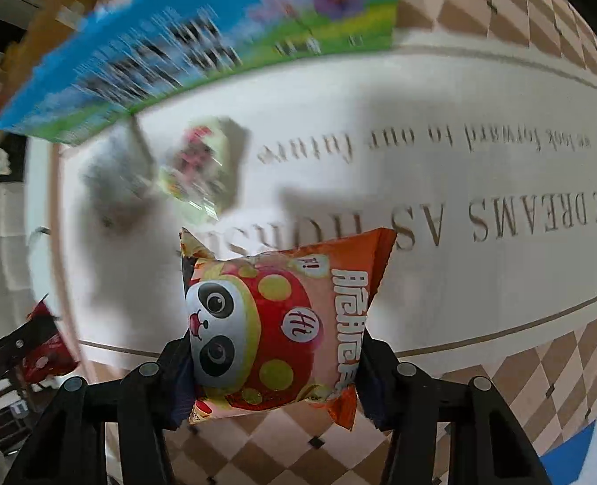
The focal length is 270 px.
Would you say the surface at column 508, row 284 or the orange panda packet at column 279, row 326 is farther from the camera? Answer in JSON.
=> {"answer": "surface at column 508, row 284"}
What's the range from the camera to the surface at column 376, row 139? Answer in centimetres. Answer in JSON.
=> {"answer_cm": 20.6}
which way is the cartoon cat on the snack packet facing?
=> It's a panda on the packet, not a cat, and its face points left in the image.
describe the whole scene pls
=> A black two-fingered gripper is at a shiny snack packet with a cartoon panda on it, above a pale surface printed with upside-down text and a brown diamond pattern. Behind it are two small blurry wrapped items and part of a blue and green package. There's also a small dark red item at the left edge and something blue in the bottom right corner.
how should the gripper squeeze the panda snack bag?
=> gently, so it doesn't burst
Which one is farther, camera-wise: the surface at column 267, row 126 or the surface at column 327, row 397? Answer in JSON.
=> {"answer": "surface at column 267, row 126"}
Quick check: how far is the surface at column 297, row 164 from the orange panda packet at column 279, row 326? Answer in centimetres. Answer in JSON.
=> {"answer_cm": 16.4}
